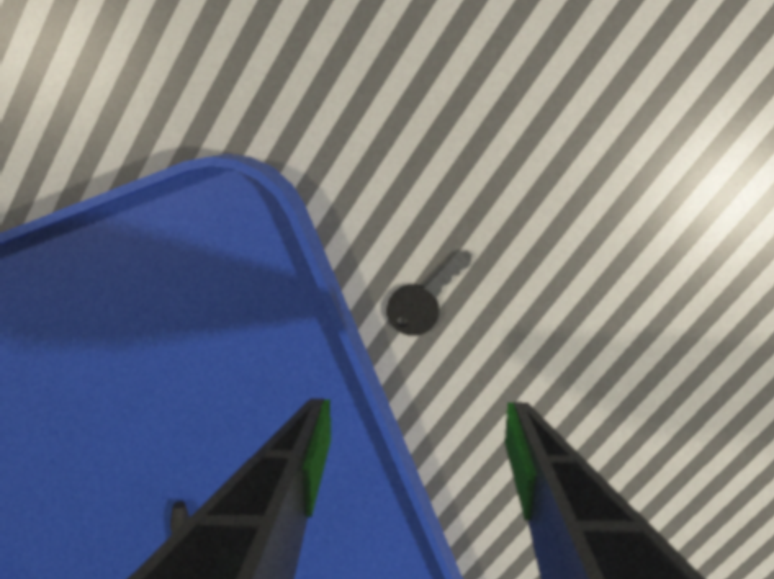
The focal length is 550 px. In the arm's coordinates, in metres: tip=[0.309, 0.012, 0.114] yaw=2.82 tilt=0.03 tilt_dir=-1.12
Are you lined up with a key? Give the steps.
Key: at (423, 298)
Spot straight below the gripper: (422, 312)
Offset right in the picture ≈ 0.000 m
Offset up in the picture ≈ 0.005 m
Picture right, in the arm's axes = (cos(yaw), sin(yaw)) = (cos(2.82), sin(2.82)) = (-0.949, 0.316)
Picture up, in the arm's axes = (-sin(yaw), cos(yaw)) = (-0.316, -0.949)
Move = offset right * picture right + offset up * picture up = 0.000 * (-0.949, 0.316) + 0.005 * (-0.316, -0.949) = (-0.002, -0.005) m
Target = tip + move = (0.309, 0.012) + (-0.002, -0.005) = (0.307, 0.007) m
Distance to move = sqrt((-0.002)^2 + (-0.005)^2) = 0.005 m
Lined up (within 0.02 m)? 0.005 < 0.02, so yes
